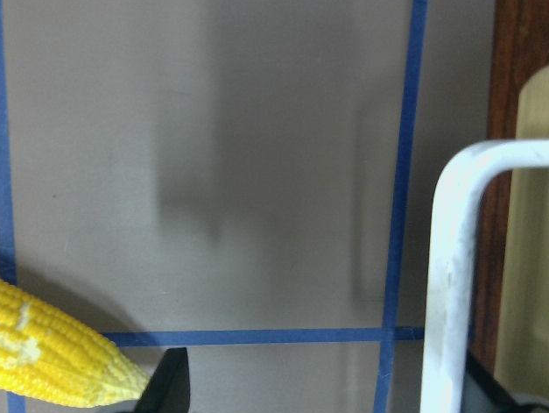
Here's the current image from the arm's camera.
Q: what depth is the surface at (431, 187) at
A: 27.5cm
Q: Is the surface at (403, 111) less than 51cm out from the lens? True or false?
A: true
Q: Say how far the surface at (403, 111) is from the surface at (13, 322).
A: 25.5cm
Q: I wonder if the surface at (13, 322) is further away from the camera than the surface at (421, 43). True or false?
A: false
Q: Distance of the surface at (274, 316) from the lens?
A: 27.4cm
Q: Checking: how far is the surface at (219, 80) from my camera right now?
A: 24.2cm
Q: What depth would a depth sensor at the camera report for the surface at (148, 87)?
A: 23.7cm
